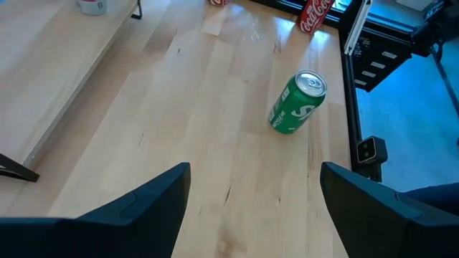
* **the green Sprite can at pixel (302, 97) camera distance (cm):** 36.3
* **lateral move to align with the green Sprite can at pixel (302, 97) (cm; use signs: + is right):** 9.9
